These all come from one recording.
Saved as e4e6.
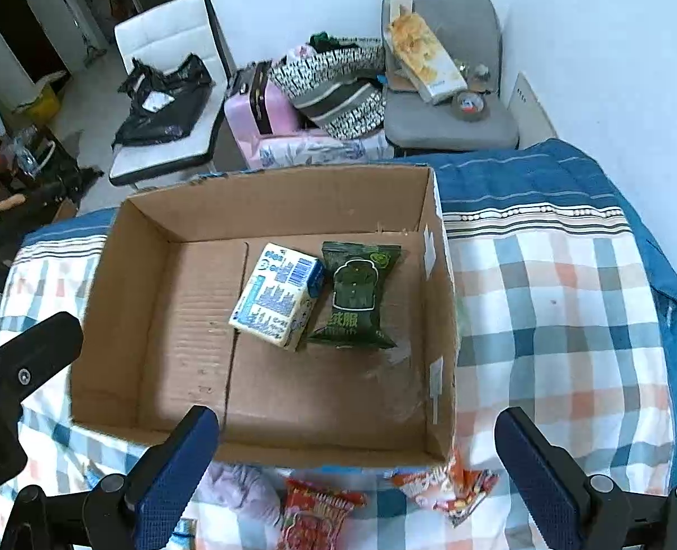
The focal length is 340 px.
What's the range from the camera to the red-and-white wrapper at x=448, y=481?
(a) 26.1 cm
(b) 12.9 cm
a
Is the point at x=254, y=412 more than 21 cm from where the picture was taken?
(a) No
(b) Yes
b
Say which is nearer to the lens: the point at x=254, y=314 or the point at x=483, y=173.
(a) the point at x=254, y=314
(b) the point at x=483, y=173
a
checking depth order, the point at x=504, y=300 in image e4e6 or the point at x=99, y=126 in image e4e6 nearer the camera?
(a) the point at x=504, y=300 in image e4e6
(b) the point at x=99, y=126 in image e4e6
a
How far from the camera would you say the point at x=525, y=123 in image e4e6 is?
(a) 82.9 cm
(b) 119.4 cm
a
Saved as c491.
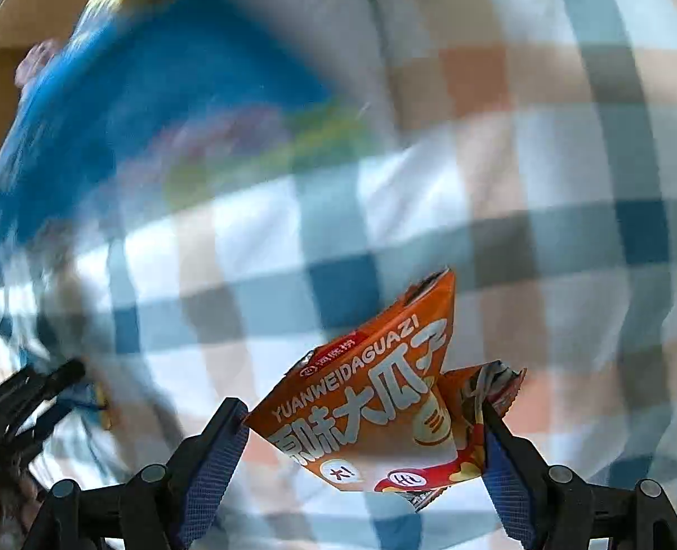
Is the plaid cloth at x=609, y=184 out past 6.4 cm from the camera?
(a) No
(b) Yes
b
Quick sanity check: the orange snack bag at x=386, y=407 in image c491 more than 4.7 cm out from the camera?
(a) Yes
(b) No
a
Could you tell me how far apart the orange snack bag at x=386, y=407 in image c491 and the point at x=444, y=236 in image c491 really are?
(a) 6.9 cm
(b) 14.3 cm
a
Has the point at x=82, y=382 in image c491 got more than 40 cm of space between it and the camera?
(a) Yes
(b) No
b
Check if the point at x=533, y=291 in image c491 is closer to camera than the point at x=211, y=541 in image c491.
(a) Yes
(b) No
a
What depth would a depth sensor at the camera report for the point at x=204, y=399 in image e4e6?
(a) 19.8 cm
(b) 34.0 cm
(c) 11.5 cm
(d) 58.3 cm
b
